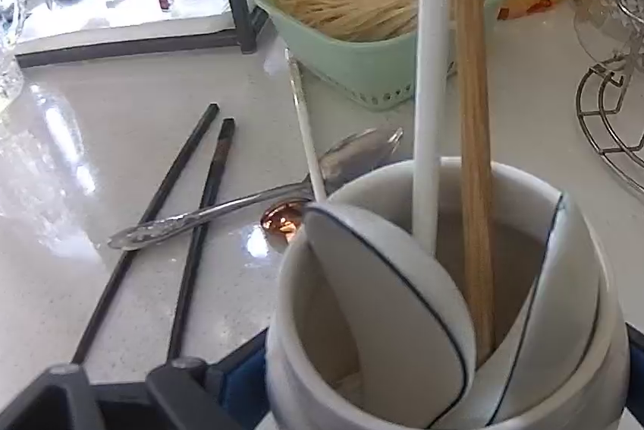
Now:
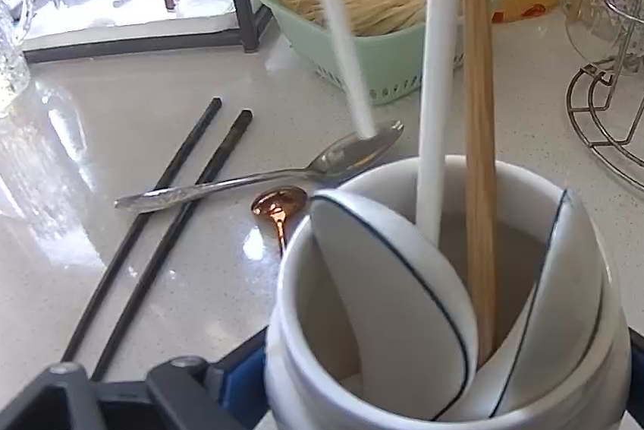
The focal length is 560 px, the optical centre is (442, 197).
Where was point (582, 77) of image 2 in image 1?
[591, 77]
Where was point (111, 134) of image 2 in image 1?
[105, 143]
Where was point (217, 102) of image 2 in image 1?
[214, 107]
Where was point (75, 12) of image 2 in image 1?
[68, 13]
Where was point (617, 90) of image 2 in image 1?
[629, 92]
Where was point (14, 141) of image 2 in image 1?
[9, 148]
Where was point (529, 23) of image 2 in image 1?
[534, 18]
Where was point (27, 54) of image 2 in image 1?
[21, 58]
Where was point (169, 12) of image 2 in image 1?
[164, 12]
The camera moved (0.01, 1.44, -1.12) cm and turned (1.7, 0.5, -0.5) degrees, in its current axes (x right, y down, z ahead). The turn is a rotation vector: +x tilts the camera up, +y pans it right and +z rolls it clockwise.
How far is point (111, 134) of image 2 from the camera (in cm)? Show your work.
In image 1: (105, 143)
Lens distortion: too large to triangulate
Estimated depth: about 33.7 cm
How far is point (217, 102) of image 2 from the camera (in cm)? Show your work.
In image 1: (214, 107)
Lens distortion: too large to triangulate
Estimated depth: about 35.2 cm
